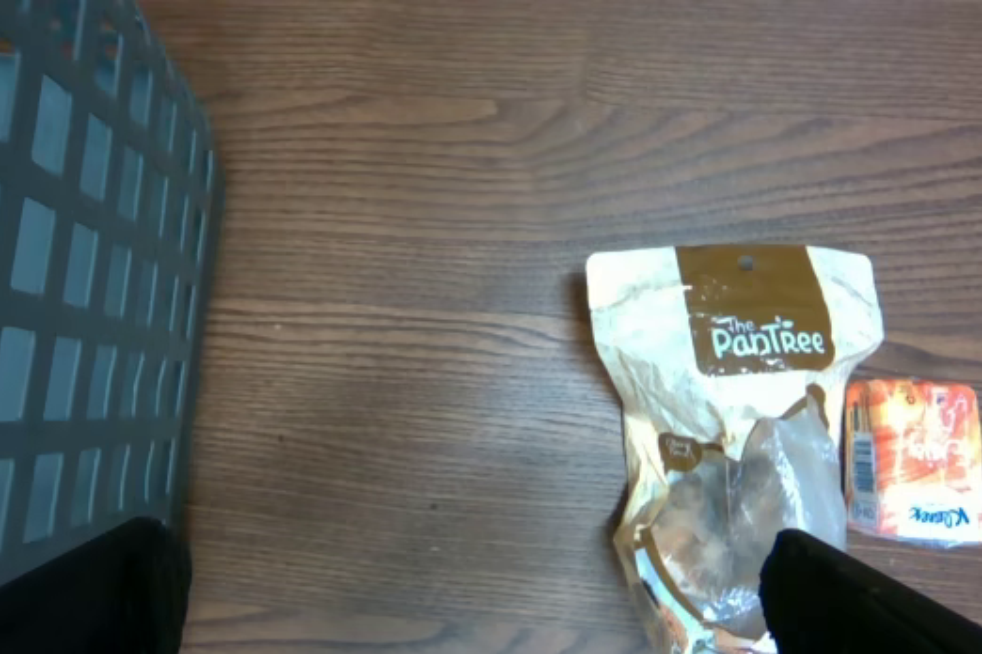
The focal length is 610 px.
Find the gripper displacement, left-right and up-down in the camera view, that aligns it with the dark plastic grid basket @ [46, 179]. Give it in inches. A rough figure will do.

Left: 5 inches / up: 1 inch

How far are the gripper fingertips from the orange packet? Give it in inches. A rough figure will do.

11 inches

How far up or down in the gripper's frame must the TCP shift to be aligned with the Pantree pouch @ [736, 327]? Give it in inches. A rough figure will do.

Down: 2 inches

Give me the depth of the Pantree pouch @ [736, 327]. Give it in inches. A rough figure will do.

11 inches

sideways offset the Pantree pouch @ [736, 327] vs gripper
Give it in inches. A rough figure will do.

Right: 5 inches

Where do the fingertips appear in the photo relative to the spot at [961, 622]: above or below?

Above

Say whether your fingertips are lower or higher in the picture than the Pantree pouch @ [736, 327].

Lower

